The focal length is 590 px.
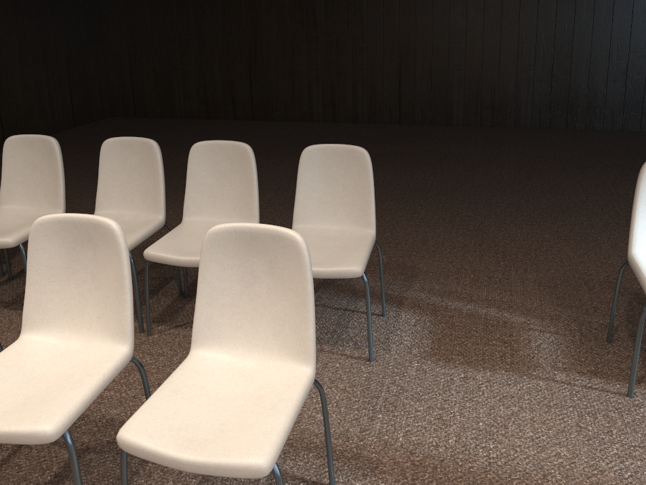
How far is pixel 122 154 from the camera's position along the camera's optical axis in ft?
10.8

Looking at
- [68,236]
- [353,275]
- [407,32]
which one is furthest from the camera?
[407,32]

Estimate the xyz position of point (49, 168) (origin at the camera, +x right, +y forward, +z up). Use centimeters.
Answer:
(-157, 342, 43)

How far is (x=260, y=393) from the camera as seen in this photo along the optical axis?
6.12 feet

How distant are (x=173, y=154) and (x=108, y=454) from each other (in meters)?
4.76

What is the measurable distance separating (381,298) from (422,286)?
439 millimetres

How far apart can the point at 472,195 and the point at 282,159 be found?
2213 mm

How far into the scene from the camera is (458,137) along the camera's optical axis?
7.08 metres

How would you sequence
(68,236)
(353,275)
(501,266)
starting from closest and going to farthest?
(68,236)
(353,275)
(501,266)

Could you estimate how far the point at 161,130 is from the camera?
7.96 m

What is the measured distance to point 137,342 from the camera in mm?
3031

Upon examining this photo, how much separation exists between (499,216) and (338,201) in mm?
1930

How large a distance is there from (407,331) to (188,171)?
4.60ft

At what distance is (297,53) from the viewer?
792 centimetres

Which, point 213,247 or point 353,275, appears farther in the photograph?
point 353,275

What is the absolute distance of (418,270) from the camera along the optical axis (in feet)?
12.1

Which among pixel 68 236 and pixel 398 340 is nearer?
pixel 68 236

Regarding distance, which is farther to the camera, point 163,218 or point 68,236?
point 163,218

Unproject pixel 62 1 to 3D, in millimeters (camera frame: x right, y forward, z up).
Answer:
(-3541, 7731, 3246)

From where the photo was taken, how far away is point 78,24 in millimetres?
8087

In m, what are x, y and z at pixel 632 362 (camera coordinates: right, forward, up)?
(1.25, 2.48, -0.48)

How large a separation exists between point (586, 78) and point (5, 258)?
21.5 feet

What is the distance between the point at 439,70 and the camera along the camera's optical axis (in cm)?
750
